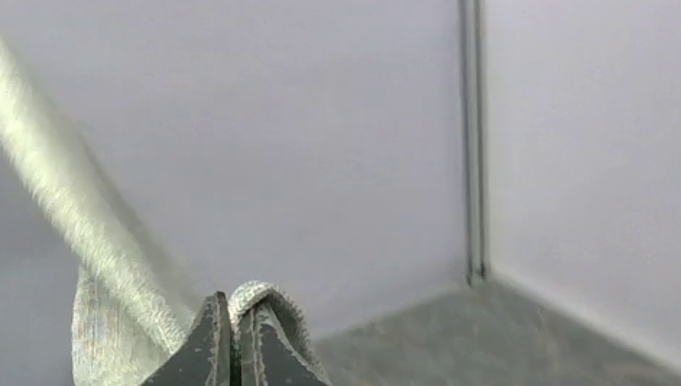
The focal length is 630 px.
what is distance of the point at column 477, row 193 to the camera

1105 mm

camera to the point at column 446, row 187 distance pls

1096 mm

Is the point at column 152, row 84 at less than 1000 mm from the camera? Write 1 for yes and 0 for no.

1

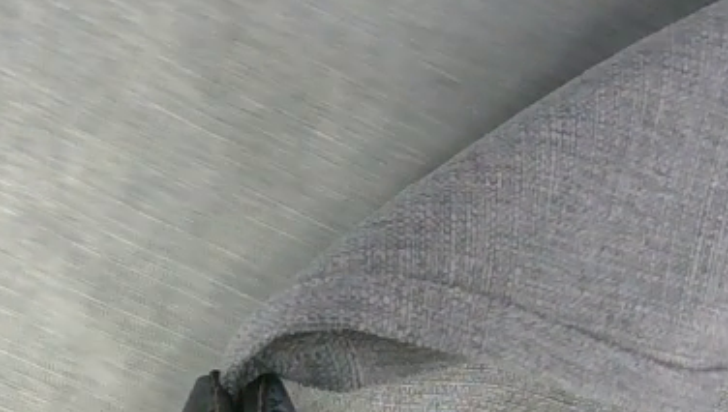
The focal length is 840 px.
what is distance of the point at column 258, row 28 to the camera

197 mm

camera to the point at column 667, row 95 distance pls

163 mm

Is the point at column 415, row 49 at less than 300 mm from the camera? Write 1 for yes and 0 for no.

1

